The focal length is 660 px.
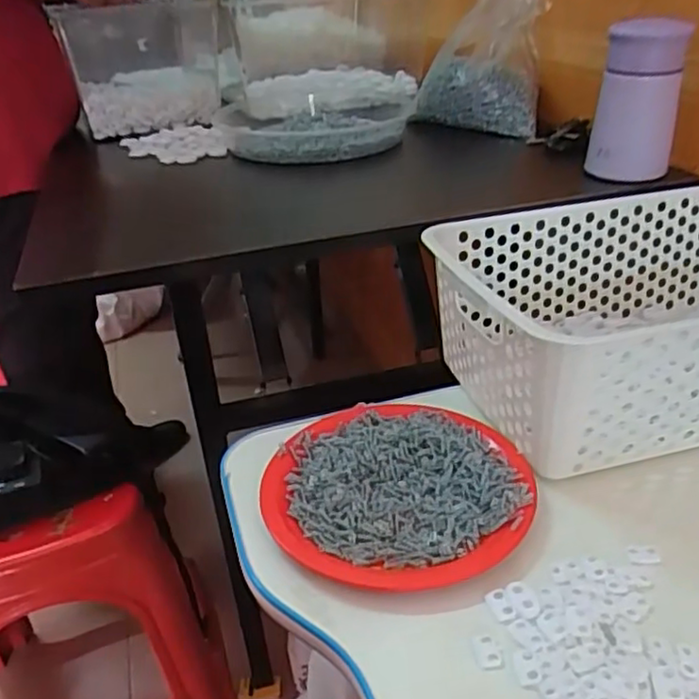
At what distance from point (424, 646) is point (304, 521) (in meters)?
0.11

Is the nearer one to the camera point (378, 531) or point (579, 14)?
point (378, 531)

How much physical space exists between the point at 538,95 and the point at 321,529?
0.61 meters

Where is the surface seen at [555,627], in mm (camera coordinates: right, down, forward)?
(103, 140, 320)

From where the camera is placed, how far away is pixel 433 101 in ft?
2.65

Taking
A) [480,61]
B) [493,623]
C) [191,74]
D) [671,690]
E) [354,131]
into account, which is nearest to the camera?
[671,690]

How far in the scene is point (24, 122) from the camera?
803 millimetres

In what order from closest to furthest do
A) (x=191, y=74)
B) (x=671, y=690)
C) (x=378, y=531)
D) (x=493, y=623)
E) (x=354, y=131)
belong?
(x=671, y=690) < (x=493, y=623) < (x=378, y=531) < (x=354, y=131) < (x=191, y=74)

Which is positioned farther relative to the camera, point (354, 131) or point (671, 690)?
point (354, 131)

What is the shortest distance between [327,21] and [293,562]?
43.24 inches

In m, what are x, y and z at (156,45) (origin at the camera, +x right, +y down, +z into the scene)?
(-0.356, -0.555, 1.264)

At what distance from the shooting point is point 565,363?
0.36 meters

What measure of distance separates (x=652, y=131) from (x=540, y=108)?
0.23 metres

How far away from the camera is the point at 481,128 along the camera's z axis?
79.0cm

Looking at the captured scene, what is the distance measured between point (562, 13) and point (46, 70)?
23.79 inches

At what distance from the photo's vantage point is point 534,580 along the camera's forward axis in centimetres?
34.7

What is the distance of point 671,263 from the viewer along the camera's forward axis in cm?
57.2

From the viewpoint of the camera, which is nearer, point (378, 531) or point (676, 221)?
point (378, 531)

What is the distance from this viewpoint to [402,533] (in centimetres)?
38.0

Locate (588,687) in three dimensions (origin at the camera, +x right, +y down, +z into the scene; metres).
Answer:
(0.110, 0.155, 0.290)

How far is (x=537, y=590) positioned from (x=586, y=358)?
0.418ft

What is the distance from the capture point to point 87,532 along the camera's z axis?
71.0 centimetres

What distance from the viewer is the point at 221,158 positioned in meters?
0.78
